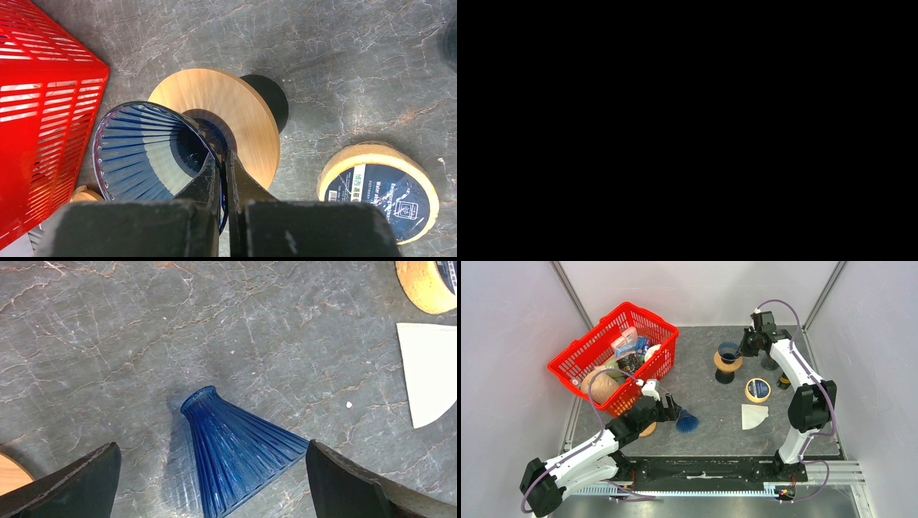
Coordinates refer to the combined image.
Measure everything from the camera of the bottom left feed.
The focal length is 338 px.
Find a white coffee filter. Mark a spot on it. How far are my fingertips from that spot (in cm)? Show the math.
Where the fingertips would meet: at (213, 451), depth ≈ 14.9 cm
White coffee filter: at (432, 370), depth ≈ 38.7 cm
Ahead = object depth - fingertip depth = 38.7 - 14.9 = 23.8 cm
Right of the fingertips ≈ 25.0 cm
Down from the fingertips ≈ -6.4 cm
Distance = sqrt(ahead^2 + right^2 + down^2) = sqrt(23.8^2 + 25.0^2 + (-6.4)^2) = 35.1 cm
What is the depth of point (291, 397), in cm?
30.8
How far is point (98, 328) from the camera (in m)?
0.242
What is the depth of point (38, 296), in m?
0.227
